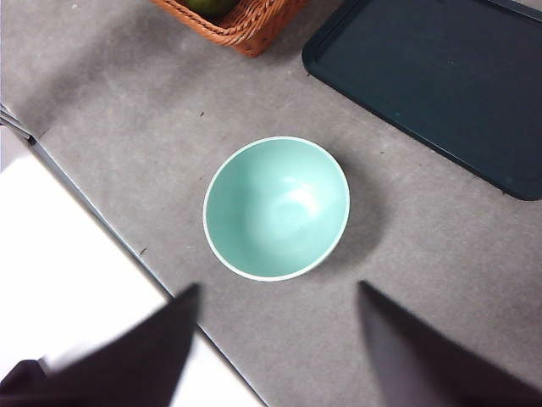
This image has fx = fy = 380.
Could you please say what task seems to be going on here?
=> The gripper seems to be positioned near the bowl, perhaps to pick it up or put something in it, though the exact task isn't clear.
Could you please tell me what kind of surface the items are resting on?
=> A grey, stone-like countertop or tabletop.
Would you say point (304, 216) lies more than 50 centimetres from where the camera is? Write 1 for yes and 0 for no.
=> 0
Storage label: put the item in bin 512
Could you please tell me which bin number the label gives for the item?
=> The label says the item goes in bin 512.
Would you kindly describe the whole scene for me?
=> An empty pale teal bowl sits near the middle of a grey, mottled surface. Part of a dark tray is at the upper right, and a woven brown basket holding something dark green is at the top edge. Blurry dark gripper fingers show at the bottom, and there is a bright white area at the lower left.
